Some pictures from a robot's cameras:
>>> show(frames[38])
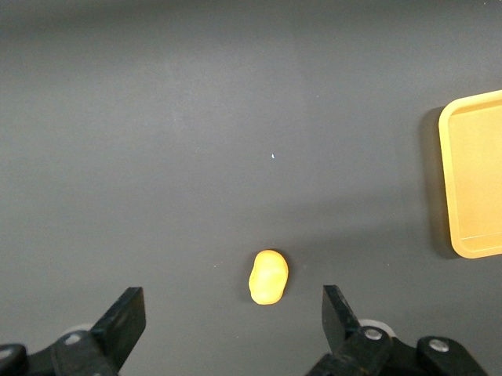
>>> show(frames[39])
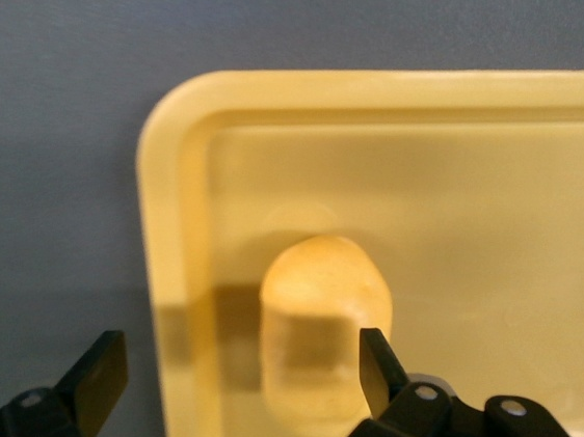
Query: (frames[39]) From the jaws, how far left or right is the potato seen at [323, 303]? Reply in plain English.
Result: About 3.4cm right, I think.
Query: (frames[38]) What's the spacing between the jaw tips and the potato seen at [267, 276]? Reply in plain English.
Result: Something like 33.7cm.
